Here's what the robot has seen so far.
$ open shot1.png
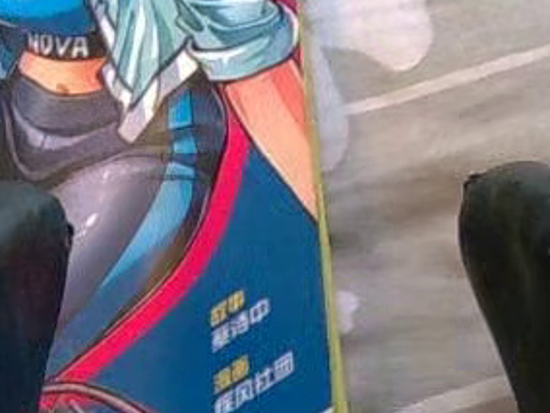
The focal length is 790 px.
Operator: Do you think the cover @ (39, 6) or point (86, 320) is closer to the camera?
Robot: point (86, 320)
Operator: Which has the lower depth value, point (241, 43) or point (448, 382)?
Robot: point (448, 382)
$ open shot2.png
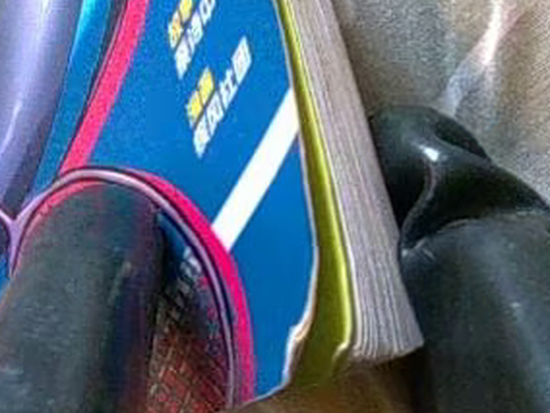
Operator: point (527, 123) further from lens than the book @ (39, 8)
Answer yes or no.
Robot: no
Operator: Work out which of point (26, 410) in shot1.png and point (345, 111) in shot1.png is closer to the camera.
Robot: point (26, 410) in shot1.png
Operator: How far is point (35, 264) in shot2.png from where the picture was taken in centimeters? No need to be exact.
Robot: 7 cm
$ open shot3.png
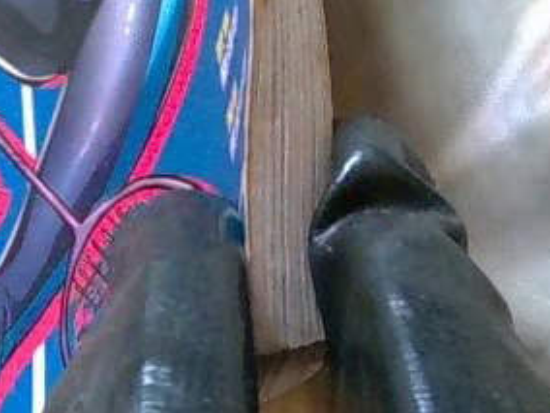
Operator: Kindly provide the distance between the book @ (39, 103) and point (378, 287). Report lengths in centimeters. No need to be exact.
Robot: 9 cm
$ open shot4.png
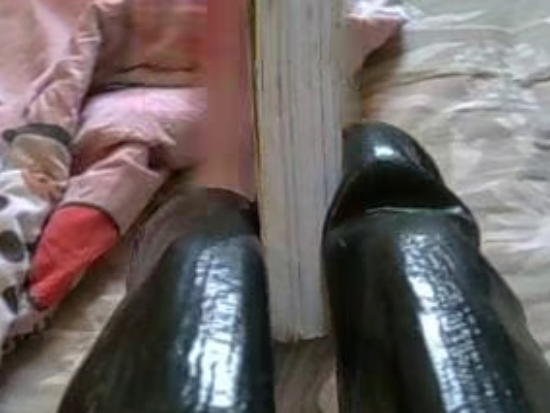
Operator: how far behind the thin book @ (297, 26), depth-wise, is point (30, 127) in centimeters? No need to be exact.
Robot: 45 cm
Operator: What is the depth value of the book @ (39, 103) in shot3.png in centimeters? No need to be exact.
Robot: 14 cm
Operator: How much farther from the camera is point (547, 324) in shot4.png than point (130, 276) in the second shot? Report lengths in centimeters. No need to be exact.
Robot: 39 cm
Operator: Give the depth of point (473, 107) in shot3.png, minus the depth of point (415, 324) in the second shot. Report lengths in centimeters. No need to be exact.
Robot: 3 cm
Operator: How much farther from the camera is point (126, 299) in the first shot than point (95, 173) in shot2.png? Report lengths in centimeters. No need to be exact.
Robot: 2 cm
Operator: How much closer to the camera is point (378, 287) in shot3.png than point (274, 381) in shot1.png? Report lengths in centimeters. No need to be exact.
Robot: 4 cm
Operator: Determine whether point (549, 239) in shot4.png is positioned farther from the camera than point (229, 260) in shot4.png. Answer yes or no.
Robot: yes
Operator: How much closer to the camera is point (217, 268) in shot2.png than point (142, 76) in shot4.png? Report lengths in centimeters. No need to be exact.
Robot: 49 cm
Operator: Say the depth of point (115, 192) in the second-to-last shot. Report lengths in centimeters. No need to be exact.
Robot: 12 cm
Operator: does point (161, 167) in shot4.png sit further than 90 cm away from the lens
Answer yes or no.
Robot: no
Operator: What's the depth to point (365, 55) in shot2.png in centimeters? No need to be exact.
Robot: 10 cm
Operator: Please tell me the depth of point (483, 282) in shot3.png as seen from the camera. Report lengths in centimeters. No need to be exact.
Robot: 8 cm
